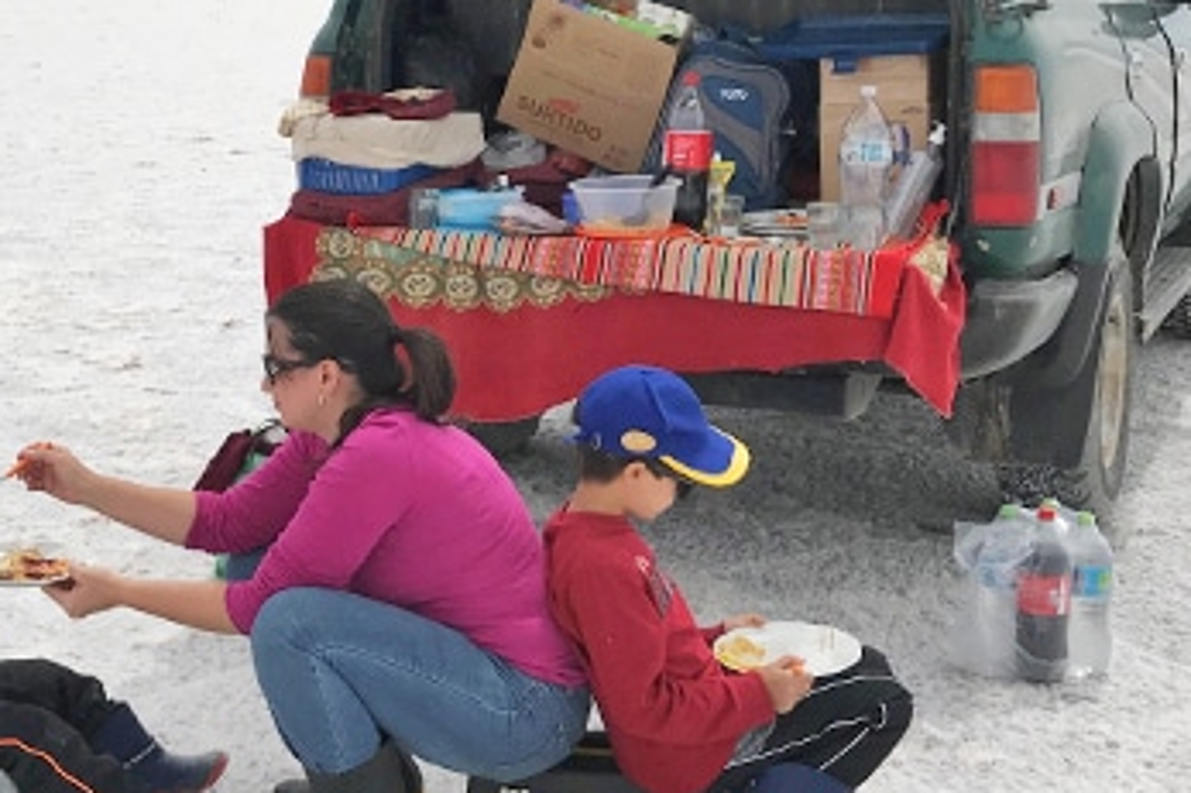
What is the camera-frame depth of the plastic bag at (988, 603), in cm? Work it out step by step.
Opposite edges: (1007, 504), (986, 678)
Physical size across the view ~ 39.0 cm
Size in pixels = sqrt((1007 - 986)**2 + (678 - 504)**2) = 175 px
Focal length ~ 2050 px
Depth = focal length * physical size / size in pixels = 2050 * 39.0 / 175 = 456.9 cm
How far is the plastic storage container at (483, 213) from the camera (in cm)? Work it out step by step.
Opposite edges: (437, 199), (520, 201)
Physical size across the view ~ 20.4 cm
Size in pixels = sqrt((520 - 437)**2 + (201 - 199)**2) = 83 px
Depth = focal length * physical size / size in pixels = 2050 * 20.4 / 83 = 503.9 cm
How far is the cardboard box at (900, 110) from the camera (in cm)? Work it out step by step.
Opposite edges: (833, 59), (833, 201)
Physical size across the view ~ 35.3 cm
Size in pixels = 201 - 59 = 142 px
Depth = focal length * physical size / size in pixels = 2050 * 35.3 / 142 = 509.6 cm
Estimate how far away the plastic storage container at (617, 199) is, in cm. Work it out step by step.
Opposite edges: (570, 202), (677, 199)
Physical size across the view ~ 25.9 cm
Size in pixels = sqrt((677 - 570)**2 + (202 - 199)**2) = 107 px
Depth = focal length * physical size / size in pixels = 2050 * 25.9 / 107 = 496.2 cm
